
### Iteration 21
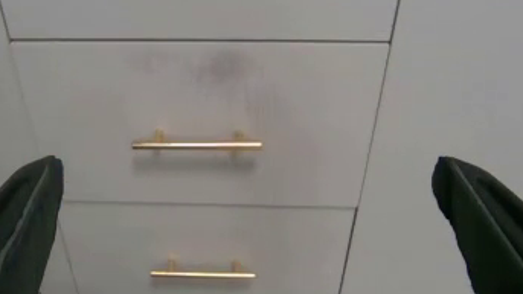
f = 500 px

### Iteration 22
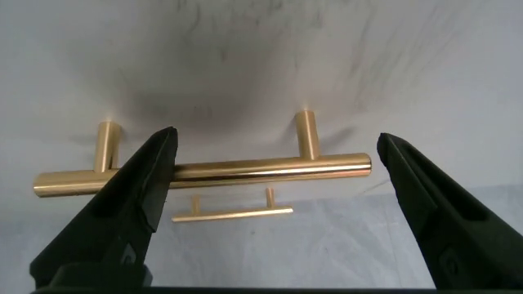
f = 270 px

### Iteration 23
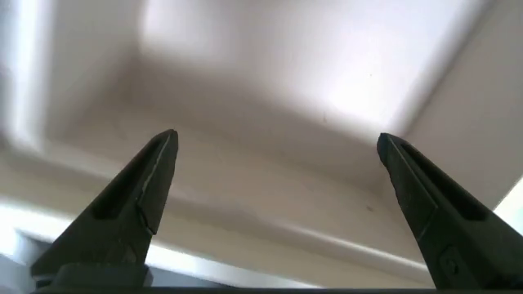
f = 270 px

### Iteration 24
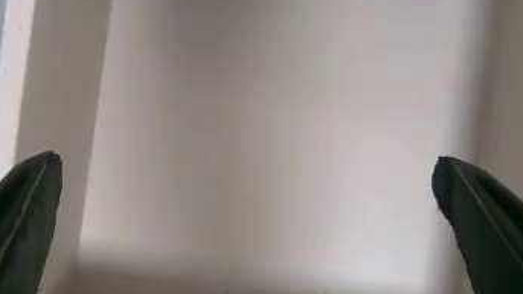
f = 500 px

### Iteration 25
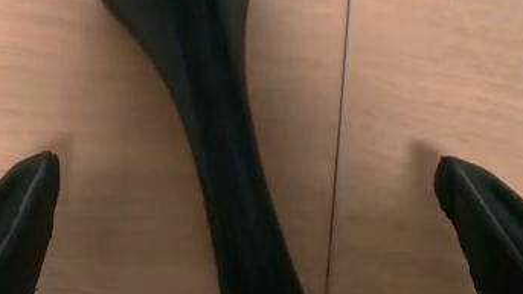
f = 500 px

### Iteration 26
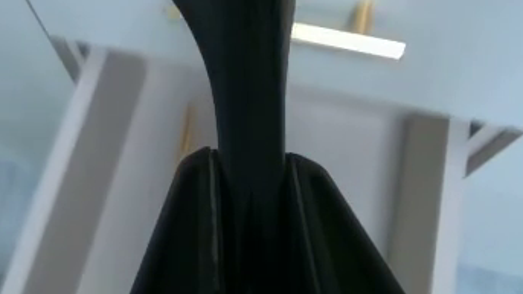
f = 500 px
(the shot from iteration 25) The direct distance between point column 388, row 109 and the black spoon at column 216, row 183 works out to 6.0 centimetres.
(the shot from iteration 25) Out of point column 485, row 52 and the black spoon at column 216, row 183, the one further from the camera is point column 485, row 52.
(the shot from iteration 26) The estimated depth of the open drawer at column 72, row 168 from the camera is 44.5 centimetres.
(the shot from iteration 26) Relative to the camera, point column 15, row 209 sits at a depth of 92.8 centimetres.
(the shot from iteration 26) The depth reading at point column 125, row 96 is 53.8 centimetres.
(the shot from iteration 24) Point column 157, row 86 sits 43.6 centimetres from the camera.
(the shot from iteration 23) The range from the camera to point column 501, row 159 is 20.5 centimetres.
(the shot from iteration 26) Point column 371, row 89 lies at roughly 39.2 centimetres from the camera.
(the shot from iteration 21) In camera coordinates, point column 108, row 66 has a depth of 54.4 centimetres.
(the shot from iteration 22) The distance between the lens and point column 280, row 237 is 50.9 centimetres.
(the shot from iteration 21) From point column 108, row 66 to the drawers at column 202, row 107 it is 11.4 centimetres.
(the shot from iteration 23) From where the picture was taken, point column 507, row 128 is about 20.8 centimetres away.
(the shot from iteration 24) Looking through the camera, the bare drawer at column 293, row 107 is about 43.9 centimetres away.
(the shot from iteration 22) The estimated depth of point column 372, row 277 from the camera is 49.5 centimetres.
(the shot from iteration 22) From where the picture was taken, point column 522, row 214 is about 51.5 centimetres away.
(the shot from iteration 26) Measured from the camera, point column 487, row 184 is 52.5 centimetres away.
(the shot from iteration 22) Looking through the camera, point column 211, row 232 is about 51.3 centimetres away.
